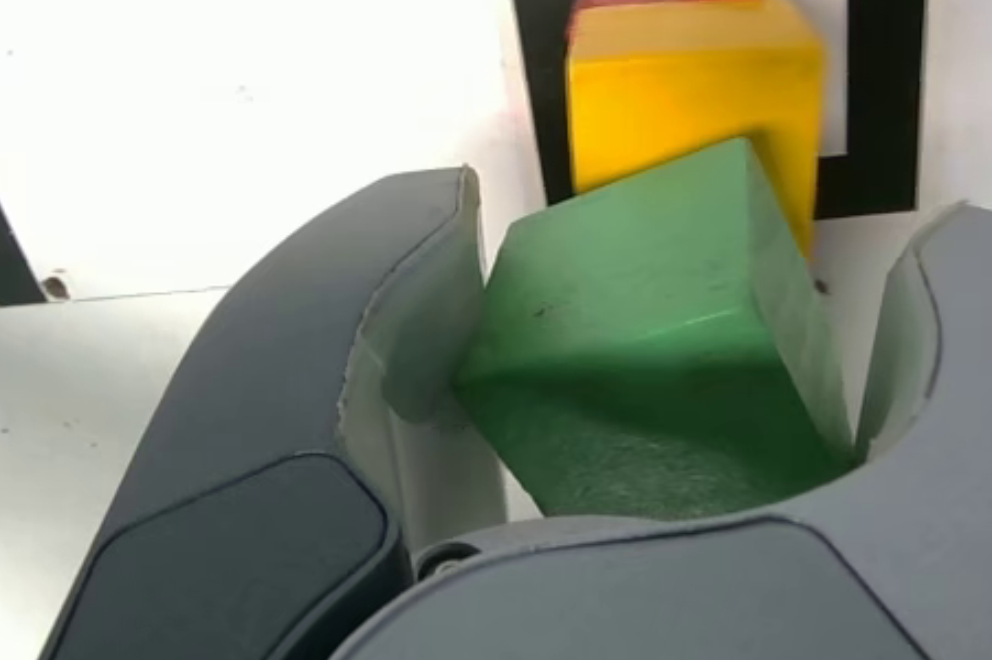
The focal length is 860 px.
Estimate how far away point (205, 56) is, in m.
0.234
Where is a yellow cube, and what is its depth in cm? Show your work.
Position in the image: (687, 75)
Opposite edges: (570, 113), (818, 125)
Apparent size = √((818 − 570)² + (125 − 113)²) = 248 px
Real size ≈ 4.0 cm
Depth = focal length × real size ÷ apparent size = 860 × 4.0 ÷ 248 = 13.9 cm
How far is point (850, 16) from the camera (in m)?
0.205
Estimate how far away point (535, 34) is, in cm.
21.8
